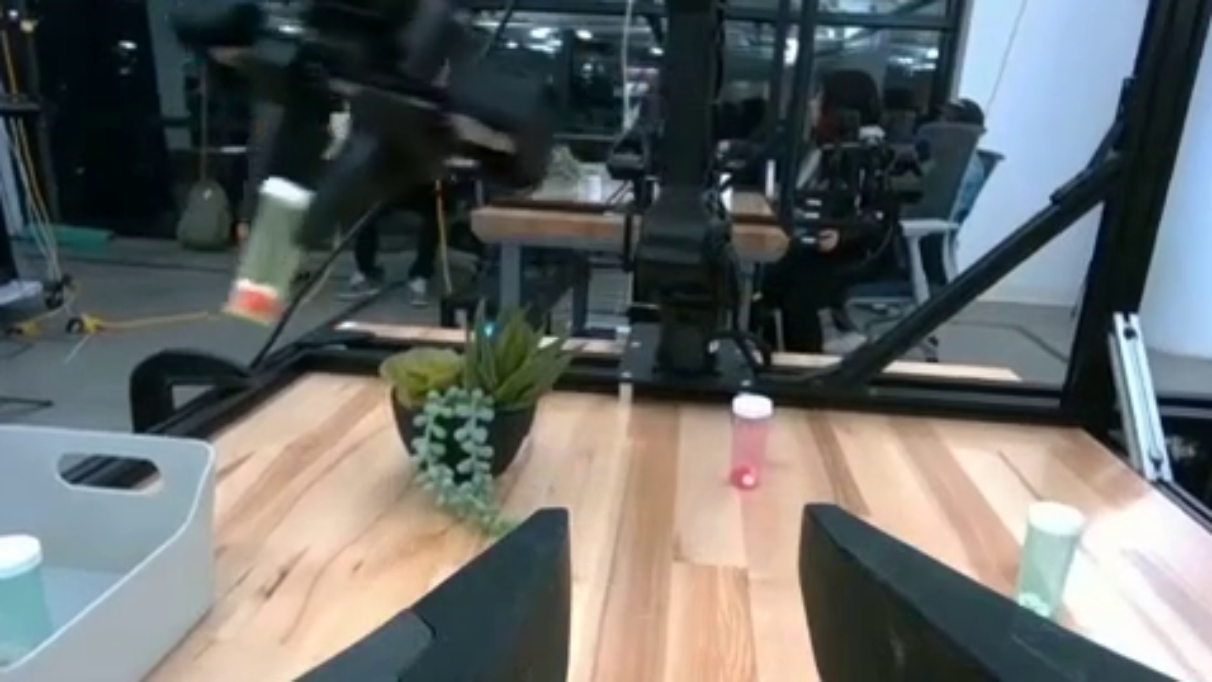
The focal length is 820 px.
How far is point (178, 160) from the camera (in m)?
4.044
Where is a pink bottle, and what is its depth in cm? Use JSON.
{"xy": [751, 406], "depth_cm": 58.6}
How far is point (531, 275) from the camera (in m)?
2.256
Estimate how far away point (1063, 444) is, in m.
0.700
